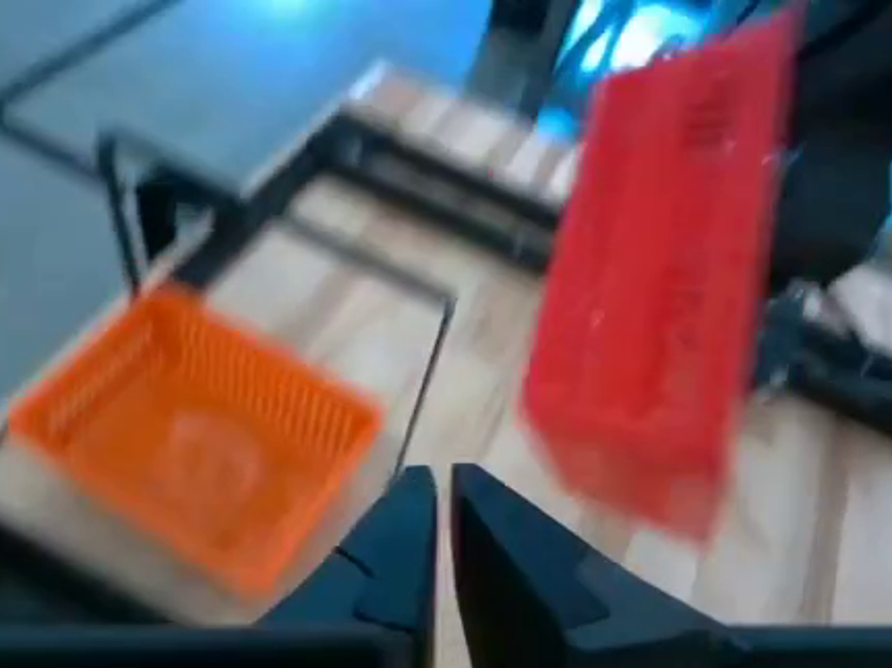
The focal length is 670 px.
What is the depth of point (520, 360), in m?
0.51
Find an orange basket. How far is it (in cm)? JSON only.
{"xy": [203, 435], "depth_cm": 38.9}
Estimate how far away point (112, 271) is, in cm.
159.3
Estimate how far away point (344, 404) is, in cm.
35.3
